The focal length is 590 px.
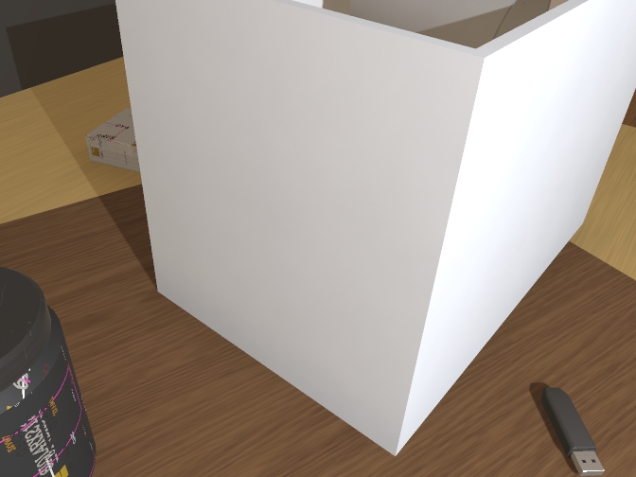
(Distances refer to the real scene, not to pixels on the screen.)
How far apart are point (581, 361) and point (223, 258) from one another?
239 mm

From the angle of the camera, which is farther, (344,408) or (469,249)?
(344,408)

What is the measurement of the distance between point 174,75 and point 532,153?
18.1 cm

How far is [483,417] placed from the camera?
346 mm

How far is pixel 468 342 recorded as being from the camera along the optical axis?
0.350 meters

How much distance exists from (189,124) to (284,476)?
0.626ft

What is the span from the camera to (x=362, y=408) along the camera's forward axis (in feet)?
1.054

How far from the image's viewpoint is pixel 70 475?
273 millimetres

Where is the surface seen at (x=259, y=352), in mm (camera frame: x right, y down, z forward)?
(-36, 71, 365)

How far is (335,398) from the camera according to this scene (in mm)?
334

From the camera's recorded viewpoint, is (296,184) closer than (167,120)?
Yes

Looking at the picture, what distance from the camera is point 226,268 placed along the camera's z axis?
13.61 inches

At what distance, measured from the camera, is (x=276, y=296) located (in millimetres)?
326

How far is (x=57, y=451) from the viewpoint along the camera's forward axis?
10.16 inches

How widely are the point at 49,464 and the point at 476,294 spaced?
0.222 meters

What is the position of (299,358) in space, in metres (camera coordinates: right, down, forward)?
(-0.011, 0.069, 0.339)
